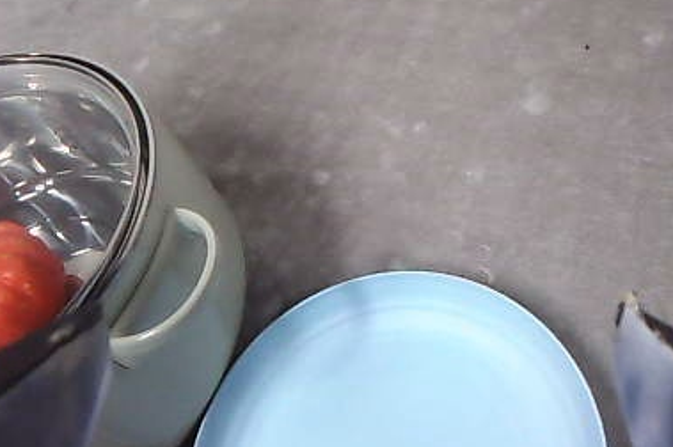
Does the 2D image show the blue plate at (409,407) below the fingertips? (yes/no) Yes
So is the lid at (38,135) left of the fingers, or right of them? left
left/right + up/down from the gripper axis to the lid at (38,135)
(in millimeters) 193 to the left and 83 down
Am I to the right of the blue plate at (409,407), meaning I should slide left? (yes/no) No
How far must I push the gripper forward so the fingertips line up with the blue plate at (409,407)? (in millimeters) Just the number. 226
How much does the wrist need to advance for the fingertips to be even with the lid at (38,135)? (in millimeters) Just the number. 341
